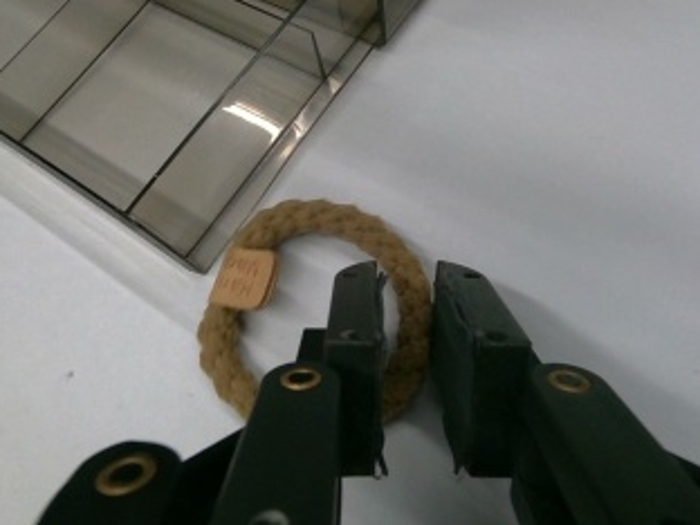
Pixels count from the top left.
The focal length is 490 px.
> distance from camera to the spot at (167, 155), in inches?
Roughly 5.5 in.
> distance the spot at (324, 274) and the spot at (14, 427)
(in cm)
Roughly 8.5 cm.
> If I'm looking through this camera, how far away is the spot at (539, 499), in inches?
Roughly 2.5 in.
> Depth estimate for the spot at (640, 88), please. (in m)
Roughly 0.125 m.
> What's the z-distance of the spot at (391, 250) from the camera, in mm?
Roughly 96 mm.
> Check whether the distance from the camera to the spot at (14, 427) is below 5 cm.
No.
